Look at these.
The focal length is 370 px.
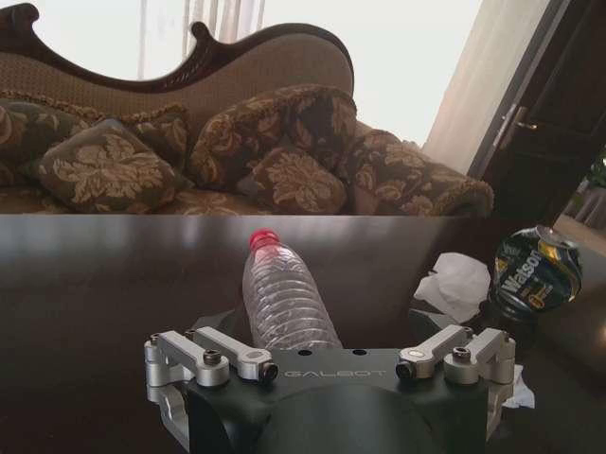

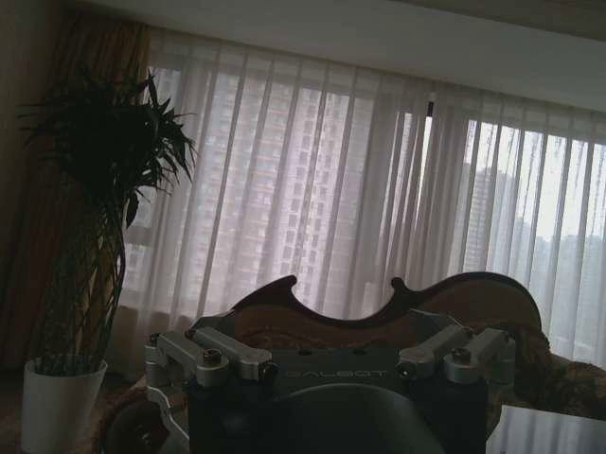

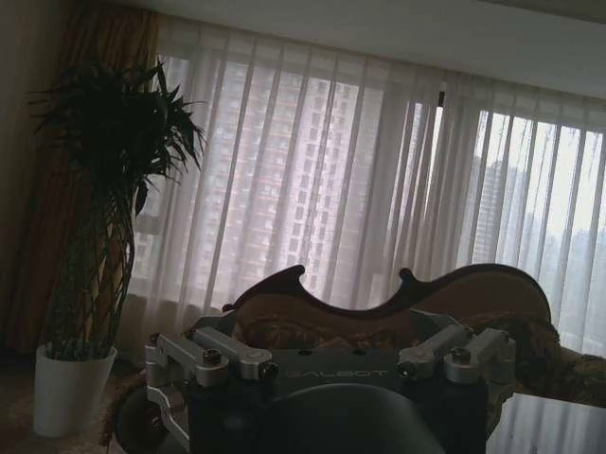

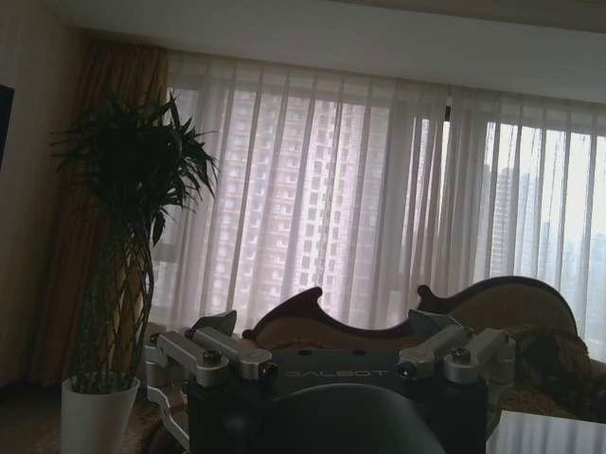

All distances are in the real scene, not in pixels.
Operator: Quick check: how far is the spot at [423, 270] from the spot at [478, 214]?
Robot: Approximately 21.6 inches
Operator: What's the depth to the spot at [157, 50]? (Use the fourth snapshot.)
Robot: Approximately 95.9 inches
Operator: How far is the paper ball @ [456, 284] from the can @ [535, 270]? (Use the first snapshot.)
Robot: Approximately 4.7 inches
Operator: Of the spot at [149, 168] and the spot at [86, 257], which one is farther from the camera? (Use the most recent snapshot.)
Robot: The spot at [86, 257]
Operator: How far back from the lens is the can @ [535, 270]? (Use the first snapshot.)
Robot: Approximately 18.4 inches
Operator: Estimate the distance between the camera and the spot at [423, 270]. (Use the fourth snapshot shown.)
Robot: Approximately 98.2 inches
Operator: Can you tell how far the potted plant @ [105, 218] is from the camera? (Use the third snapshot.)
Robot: Approximately 68.1 inches
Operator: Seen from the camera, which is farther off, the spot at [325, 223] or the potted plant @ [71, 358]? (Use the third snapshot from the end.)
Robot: The spot at [325, 223]
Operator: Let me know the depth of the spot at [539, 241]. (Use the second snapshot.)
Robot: Approximately 102.5 inches
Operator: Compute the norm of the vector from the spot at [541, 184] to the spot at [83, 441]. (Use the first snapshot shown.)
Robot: Approximately 104.1 inches
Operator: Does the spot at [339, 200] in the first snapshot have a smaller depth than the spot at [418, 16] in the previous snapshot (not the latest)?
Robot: Yep
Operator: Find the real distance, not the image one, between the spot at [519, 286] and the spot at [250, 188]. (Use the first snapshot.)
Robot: Approximately 41.1 inches
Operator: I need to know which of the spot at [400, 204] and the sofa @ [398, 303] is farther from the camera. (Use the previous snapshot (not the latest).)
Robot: The spot at [400, 204]
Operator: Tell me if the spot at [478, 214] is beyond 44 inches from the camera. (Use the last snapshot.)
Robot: Yep
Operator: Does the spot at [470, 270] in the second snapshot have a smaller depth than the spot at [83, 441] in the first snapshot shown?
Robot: Nope
